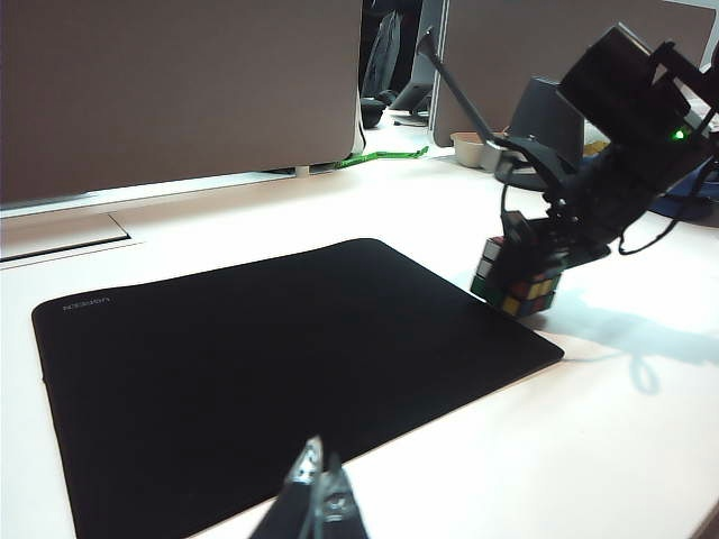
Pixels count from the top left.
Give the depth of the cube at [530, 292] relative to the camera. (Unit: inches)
17.4 inches

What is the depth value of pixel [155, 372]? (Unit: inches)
14.6 inches

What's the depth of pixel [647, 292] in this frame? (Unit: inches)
21.6 inches

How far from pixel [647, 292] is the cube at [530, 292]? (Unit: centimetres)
18.9 centimetres

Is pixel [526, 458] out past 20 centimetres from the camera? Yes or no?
Yes

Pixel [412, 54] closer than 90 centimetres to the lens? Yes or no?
No

